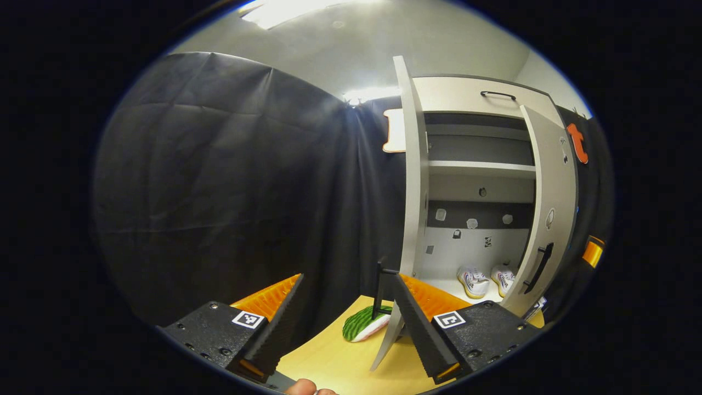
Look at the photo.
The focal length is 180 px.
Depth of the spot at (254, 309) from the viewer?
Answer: roughly 7.3 cm
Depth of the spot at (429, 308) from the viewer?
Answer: roughly 7.8 cm
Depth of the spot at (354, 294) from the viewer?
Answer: roughly 88.1 cm
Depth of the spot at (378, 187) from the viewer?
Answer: roughly 89.3 cm
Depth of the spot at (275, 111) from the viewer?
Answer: roughly 53.8 cm
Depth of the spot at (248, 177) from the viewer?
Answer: roughly 47.6 cm
